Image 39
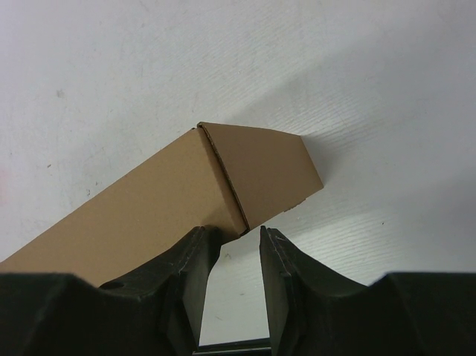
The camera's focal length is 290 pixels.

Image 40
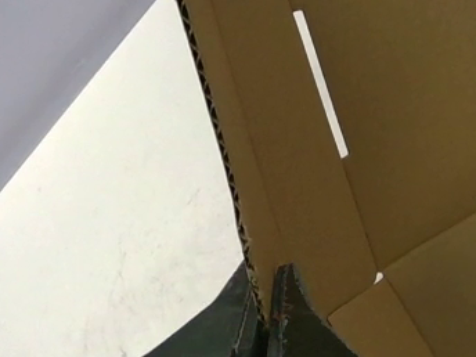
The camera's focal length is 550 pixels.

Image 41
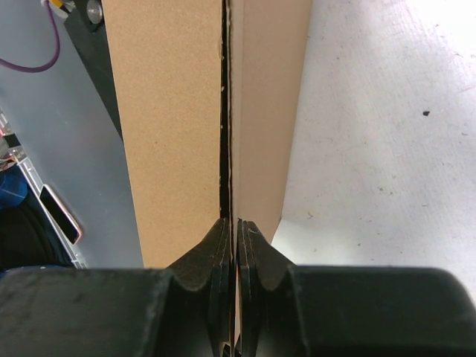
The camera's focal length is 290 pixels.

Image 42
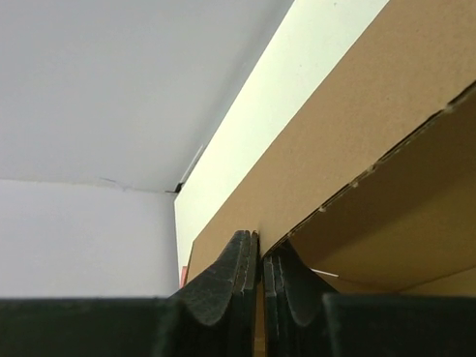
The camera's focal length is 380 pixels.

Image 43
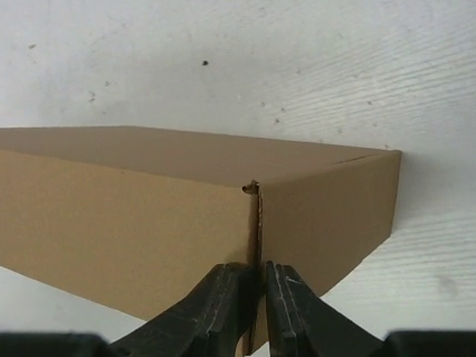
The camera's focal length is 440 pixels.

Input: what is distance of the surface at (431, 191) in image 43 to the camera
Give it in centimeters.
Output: 27.8
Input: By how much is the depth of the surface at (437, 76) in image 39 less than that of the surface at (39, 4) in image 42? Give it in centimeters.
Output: 28.4
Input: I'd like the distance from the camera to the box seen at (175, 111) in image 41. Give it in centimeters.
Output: 13.9
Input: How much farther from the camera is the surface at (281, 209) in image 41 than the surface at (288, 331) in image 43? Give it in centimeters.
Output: 26.6
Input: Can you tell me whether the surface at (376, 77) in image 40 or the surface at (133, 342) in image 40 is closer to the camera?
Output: surface at (376, 77) in image 40
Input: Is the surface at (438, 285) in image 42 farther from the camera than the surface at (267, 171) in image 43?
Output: Yes.
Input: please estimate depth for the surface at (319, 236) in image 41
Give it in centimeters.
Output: 34.6
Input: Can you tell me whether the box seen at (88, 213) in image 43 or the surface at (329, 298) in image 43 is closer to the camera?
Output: box seen at (88, 213) in image 43
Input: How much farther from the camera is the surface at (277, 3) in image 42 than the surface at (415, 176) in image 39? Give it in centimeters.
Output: 31.6
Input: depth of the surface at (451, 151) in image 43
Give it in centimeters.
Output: 26.9
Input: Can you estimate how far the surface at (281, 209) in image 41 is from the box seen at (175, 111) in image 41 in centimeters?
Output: 23.4
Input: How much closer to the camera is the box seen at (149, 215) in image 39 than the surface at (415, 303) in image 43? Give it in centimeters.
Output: 12.4
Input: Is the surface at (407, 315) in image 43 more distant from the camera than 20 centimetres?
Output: Yes.
